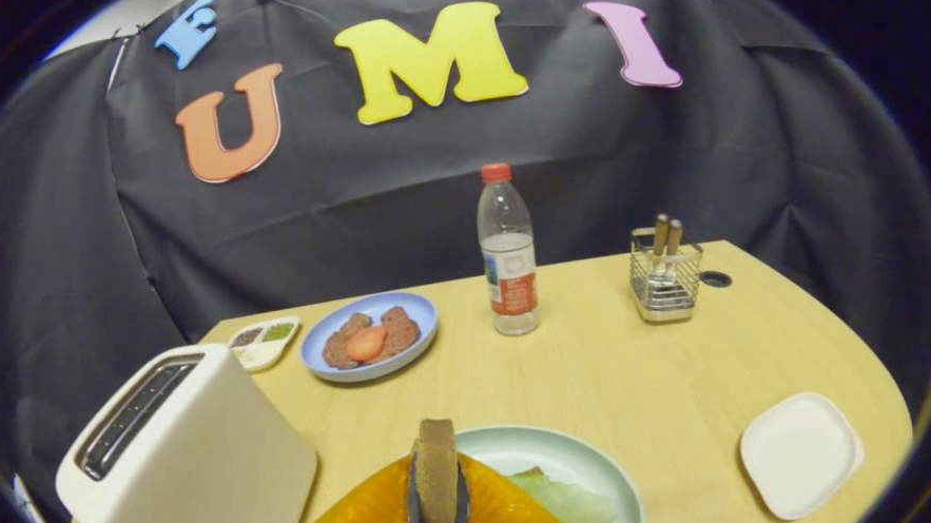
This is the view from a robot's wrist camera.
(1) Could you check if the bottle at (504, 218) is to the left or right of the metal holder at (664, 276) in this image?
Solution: left
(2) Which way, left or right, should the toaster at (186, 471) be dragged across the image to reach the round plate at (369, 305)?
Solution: right
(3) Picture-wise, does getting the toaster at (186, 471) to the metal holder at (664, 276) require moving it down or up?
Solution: up
